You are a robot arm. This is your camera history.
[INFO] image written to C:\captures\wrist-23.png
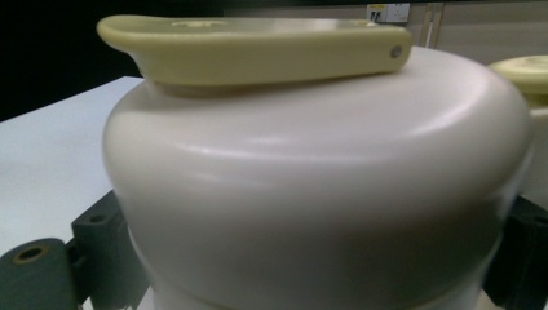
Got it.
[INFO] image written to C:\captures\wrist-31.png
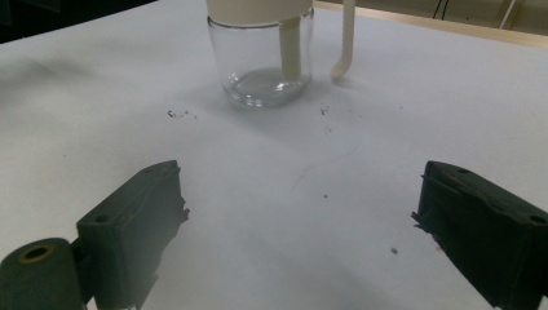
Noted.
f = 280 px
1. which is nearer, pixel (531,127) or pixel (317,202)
Pixel (317,202).
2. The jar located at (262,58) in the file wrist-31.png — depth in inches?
8.3 in.
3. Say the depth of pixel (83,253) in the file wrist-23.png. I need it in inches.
2.6 in.
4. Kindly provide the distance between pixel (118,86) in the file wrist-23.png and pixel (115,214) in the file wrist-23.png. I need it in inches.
20.8 in.
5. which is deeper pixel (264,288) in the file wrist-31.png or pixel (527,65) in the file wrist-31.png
Pixel (527,65) in the file wrist-31.png.
